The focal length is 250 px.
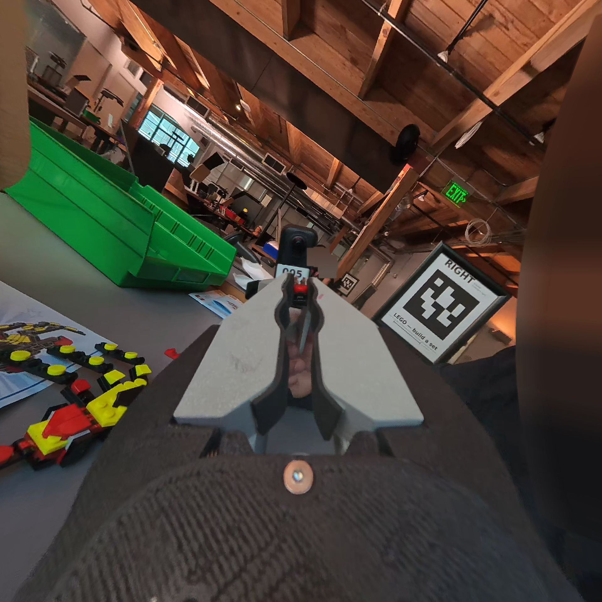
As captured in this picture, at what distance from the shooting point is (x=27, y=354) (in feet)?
0.508

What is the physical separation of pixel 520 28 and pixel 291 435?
3.543m

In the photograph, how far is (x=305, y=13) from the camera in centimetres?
318.1

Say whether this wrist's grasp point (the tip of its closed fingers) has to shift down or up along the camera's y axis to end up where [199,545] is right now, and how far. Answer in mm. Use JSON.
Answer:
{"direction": "down", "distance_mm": 55}

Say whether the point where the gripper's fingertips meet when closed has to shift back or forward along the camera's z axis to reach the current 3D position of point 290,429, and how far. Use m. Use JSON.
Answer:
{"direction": "forward", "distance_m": 0.118}

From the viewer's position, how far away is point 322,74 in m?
3.449

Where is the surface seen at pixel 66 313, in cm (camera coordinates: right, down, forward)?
(-20.4, 1.0, 22.0)

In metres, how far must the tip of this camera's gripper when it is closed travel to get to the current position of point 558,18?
3.399

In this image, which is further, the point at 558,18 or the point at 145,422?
the point at 558,18

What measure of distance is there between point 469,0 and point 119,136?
579.7cm

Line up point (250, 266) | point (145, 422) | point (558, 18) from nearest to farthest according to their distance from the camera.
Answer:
point (145, 422) < point (250, 266) < point (558, 18)

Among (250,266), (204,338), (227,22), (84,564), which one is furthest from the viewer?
(227,22)

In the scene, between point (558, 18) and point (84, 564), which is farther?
point (558, 18)

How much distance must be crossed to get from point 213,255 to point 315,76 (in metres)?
4.228

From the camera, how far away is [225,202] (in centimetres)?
439.7

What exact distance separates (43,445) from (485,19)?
12.078 feet

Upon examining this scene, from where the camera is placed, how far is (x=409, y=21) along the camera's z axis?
2.545 metres

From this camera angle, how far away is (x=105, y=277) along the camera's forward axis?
312 mm

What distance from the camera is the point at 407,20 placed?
2551 millimetres

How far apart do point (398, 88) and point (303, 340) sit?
440.5 cm

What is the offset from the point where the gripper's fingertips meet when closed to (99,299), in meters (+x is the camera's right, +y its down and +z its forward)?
(-0.212, 0.014, 0.113)

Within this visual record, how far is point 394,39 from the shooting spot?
110.21 inches

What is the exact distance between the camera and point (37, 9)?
14.197 feet

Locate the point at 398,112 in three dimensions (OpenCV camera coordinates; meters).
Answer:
(1.369, -2.639, 3.528)

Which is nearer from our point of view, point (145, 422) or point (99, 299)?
point (145, 422)

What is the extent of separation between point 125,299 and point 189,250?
22.4cm

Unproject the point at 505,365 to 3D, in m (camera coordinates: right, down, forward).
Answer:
(0.276, 0.087, 0.341)
